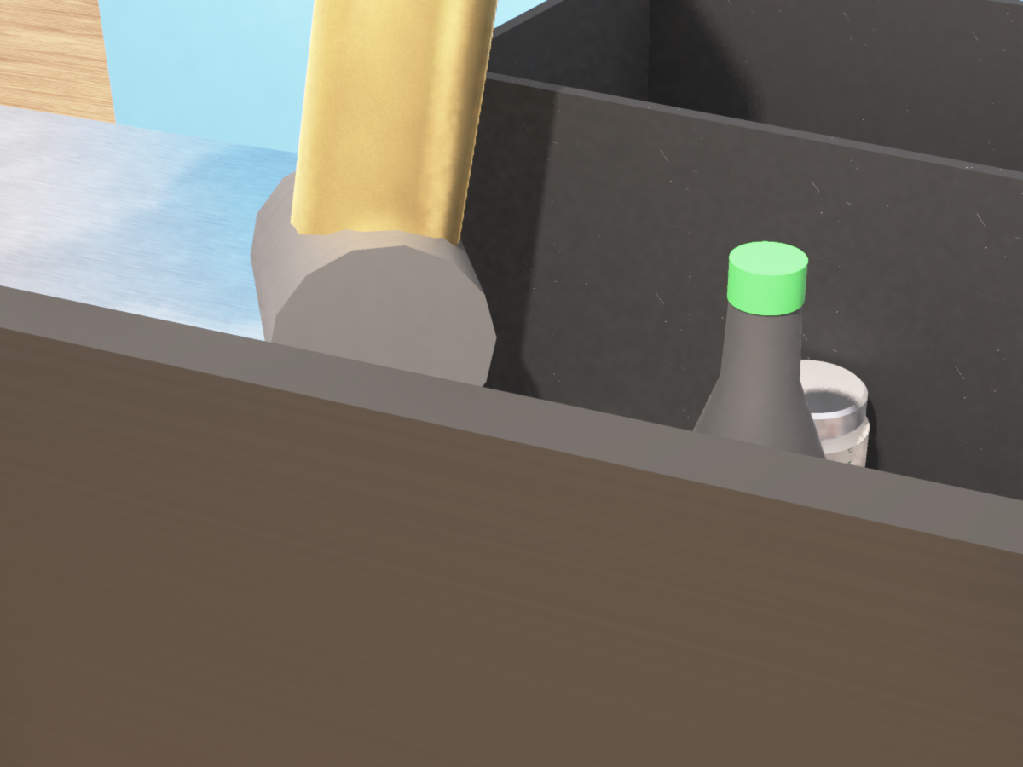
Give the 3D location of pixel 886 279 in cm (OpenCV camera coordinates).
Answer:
(17.8, -4.9, 77.7)

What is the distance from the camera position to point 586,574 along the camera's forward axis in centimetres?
38.9

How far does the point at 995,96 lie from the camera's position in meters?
0.970

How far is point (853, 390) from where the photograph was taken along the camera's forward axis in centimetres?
78.5

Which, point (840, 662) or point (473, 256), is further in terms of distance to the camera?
point (473, 256)

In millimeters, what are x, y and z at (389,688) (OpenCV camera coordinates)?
(-33, 81, 436)

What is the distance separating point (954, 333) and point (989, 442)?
58 mm

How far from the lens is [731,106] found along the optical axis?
1064mm

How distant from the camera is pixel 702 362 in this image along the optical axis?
854 mm

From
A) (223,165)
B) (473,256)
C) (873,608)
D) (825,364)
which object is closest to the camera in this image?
(873,608)

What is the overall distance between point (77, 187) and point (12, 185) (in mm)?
53

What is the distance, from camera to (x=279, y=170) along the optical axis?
131.2 cm

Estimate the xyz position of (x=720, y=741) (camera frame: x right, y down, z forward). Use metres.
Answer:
(0.051, 0.087, 0.397)

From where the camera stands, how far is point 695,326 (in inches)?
33.31

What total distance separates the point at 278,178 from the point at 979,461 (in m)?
0.681

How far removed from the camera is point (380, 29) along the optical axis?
693mm

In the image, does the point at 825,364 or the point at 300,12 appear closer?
the point at 825,364

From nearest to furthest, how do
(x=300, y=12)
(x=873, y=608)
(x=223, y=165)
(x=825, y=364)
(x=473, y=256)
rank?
(x=873, y=608)
(x=825, y=364)
(x=473, y=256)
(x=223, y=165)
(x=300, y=12)

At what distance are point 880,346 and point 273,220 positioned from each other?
301mm

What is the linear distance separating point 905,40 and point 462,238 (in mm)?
304

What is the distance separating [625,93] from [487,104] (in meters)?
0.231

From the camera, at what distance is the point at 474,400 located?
1.297ft
